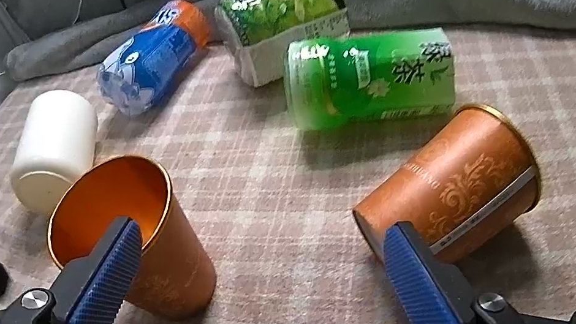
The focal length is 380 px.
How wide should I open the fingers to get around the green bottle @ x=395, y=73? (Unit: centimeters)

6.0 centimeters

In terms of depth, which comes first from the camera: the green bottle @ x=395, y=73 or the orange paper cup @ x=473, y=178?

That would be the orange paper cup.

